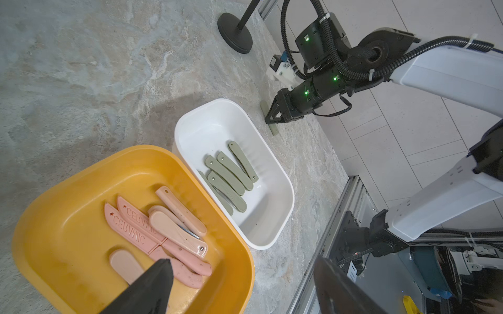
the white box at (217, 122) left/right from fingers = Left by 0.059 meters.
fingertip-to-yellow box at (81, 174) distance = 0.186 meters.
